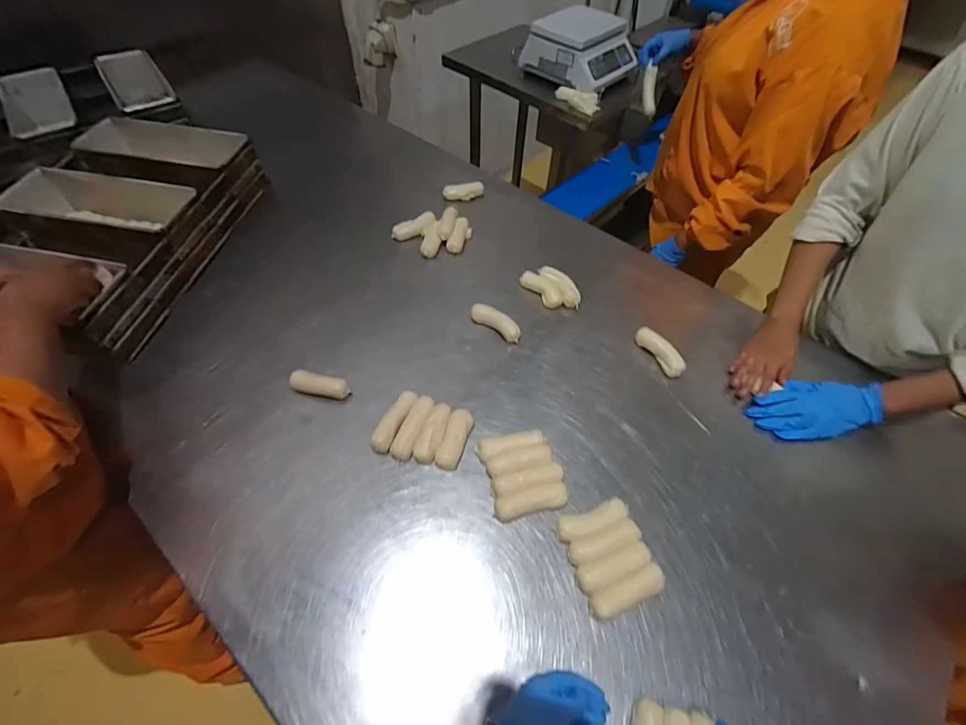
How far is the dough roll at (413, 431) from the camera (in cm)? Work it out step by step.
Edges: (425, 395), (397, 460)
Physical size ≈ 11.6 cm
Size in the image = √((425 − 397)² + (460 − 395)²) = 71 px
Focal length ≈ 430 px
Depth = focal length × physical size / size in the image = 430 × 11.6 / 71 = 70.3 cm
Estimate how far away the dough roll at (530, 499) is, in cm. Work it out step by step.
Edges: (494, 511), (567, 492)
Physical size ≈ 11.3 cm
Size in the image = √((567 − 494)² + (511 − 492)²) = 75 px
Depth = focal length × physical size / size in the image = 430 × 11.3 / 75 = 64.8 cm
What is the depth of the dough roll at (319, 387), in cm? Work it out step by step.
Edges: (288, 378), (351, 392)
Physical size ≈ 11.3 cm
Size in the image = √((351 − 288)² + (392 − 378)²) = 65 px
Depth = focal length × physical size / size in the image = 430 × 11.3 / 65 = 74.8 cm
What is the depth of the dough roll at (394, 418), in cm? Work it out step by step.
Edges: (408, 391), (375, 452)
Physical size ≈ 11.6 cm
Size in the image = √((408 − 375)² + (452 − 391)²) = 69 px
Depth = focal length × physical size / size in the image = 430 × 11.6 / 69 = 72.3 cm
